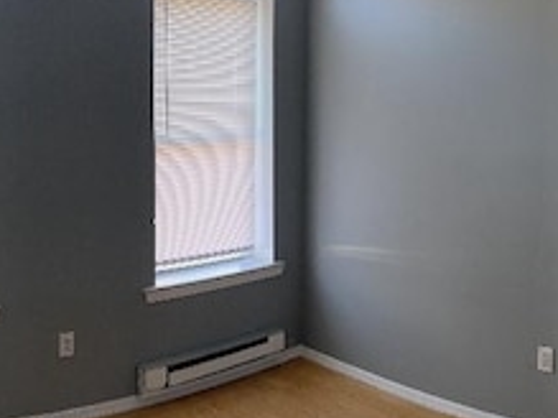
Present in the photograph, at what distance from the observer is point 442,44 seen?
3010 millimetres

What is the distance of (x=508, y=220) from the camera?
285 cm

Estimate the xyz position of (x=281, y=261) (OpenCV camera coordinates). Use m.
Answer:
(0.00, 0.23, 3.48)

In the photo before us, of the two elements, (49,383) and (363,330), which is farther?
(363,330)

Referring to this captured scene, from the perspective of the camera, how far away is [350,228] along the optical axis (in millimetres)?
3391

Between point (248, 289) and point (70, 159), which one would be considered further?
point (248, 289)

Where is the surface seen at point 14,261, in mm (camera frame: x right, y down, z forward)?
(-899, 176, 2605)

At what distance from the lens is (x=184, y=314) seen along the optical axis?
3.04 metres

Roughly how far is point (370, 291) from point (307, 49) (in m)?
1.08

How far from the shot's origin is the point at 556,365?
2759mm

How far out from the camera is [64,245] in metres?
2.70

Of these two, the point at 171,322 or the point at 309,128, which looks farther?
the point at 309,128

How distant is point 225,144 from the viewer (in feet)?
10.9

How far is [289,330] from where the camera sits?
352 centimetres

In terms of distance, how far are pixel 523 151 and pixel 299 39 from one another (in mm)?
1140

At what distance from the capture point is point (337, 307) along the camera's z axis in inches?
135

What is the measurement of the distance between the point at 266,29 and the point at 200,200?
31.4 inches

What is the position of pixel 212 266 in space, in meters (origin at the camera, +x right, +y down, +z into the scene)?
(-0.28, 0.24, 3.29)

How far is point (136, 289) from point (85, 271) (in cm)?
22

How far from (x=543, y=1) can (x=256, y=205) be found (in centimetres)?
137

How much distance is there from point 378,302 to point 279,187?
0.66 m
